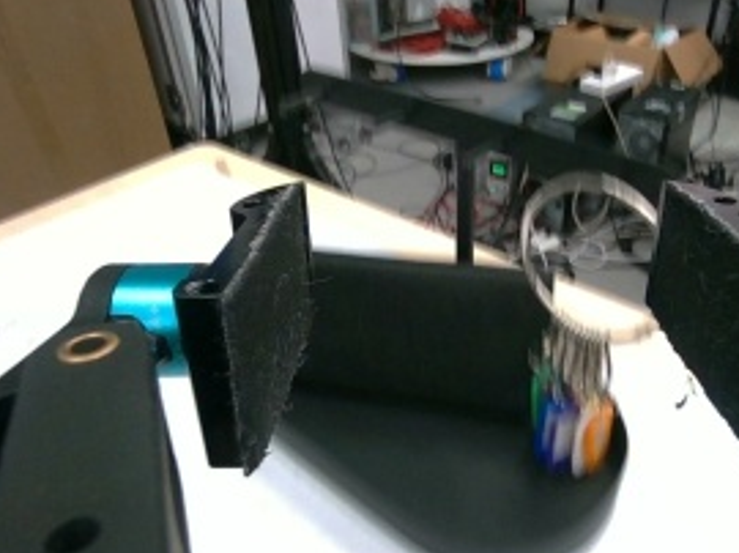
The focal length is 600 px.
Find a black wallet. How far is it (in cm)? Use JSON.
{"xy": [414, 327], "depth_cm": 38.9}
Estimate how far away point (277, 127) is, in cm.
154.3
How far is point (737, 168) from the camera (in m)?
1.999
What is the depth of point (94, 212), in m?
0.639
